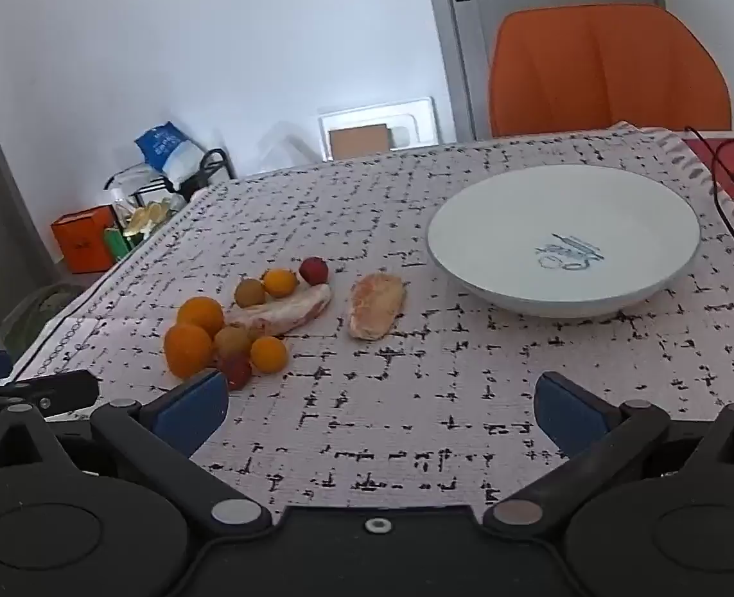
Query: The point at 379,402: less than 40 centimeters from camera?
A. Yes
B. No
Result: A.
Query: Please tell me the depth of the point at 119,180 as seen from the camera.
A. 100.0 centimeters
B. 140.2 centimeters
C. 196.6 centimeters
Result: C.
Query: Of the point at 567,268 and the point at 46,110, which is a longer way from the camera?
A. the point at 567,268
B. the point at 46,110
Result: B.
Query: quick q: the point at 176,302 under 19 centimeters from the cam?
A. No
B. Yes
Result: A.
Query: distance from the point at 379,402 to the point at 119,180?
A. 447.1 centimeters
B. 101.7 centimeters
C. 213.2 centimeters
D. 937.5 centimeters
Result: C.
